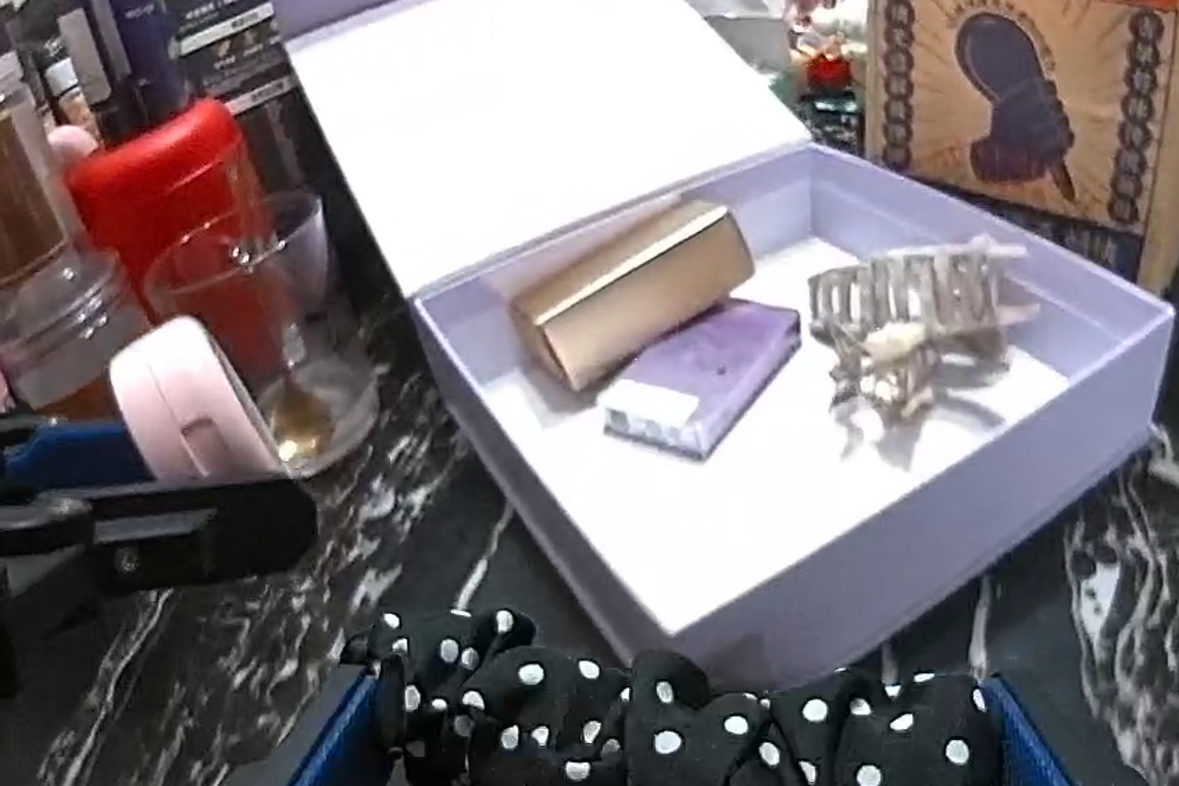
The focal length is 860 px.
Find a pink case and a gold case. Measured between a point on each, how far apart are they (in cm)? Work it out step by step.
Pink case: at (189, 402), depth ≈ 13.6 cm
Gold case: at (633, 311), depth ≈ 36.0 cm
Gap across the image ≈ 8.3 cm
Depth gap = 36.0 - 13.6 = 22.4 cm
Total distance = √(gap across the image² + depth gap²) = √(8.3² + 22.4²) = 23.9 cm
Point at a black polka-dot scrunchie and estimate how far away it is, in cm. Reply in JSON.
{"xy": [689, 756], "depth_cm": 9.5}
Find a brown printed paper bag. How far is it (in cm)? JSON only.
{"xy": [1036, 47], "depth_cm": 31.4}
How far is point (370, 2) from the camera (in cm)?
43.6
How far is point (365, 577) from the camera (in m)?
0.31
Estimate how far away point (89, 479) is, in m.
0.16
